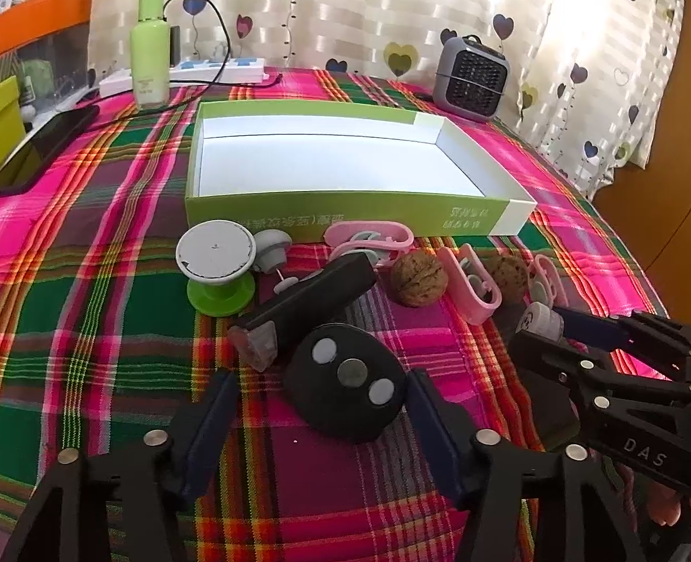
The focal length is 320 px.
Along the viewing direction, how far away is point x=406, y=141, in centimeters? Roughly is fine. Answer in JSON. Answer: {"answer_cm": 30}
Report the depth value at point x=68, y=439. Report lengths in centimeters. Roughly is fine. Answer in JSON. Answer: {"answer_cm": 8}
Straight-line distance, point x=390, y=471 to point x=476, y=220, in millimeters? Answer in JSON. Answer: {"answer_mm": 168}
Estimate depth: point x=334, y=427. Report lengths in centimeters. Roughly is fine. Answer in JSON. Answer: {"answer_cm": 11}
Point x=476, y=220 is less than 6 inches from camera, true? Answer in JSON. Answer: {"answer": false}
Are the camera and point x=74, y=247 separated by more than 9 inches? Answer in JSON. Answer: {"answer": false}
